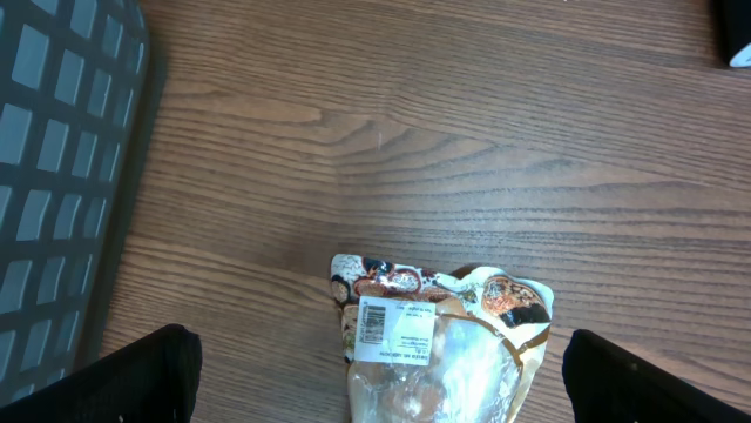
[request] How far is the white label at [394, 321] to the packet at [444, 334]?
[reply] ~3.4 centimeters
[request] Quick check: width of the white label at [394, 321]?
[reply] ~4.9 centimeters
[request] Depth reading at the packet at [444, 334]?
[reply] ~24.6 centimeters
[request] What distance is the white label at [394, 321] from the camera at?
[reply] ~24.2 centimeters
